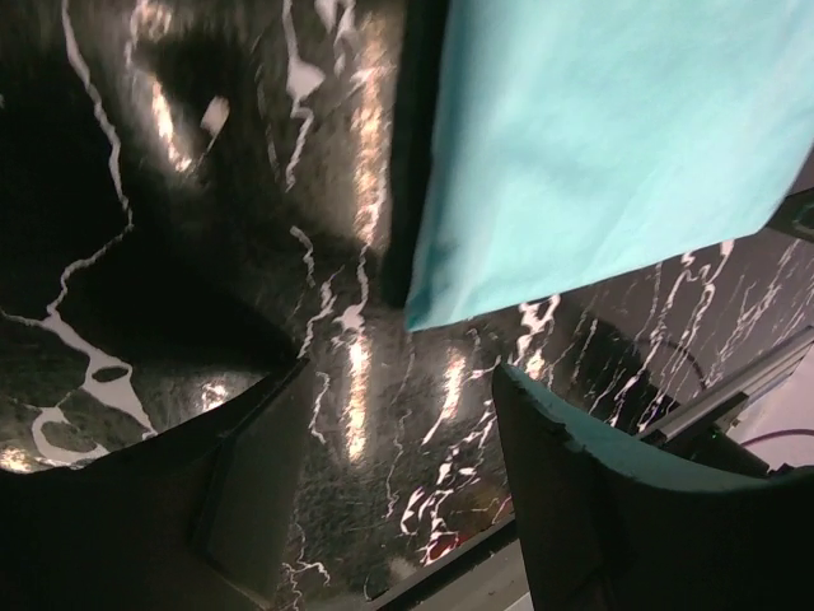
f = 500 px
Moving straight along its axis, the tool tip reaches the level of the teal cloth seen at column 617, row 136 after seven centimetres.
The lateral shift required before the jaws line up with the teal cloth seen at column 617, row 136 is seven centimetres to the right.
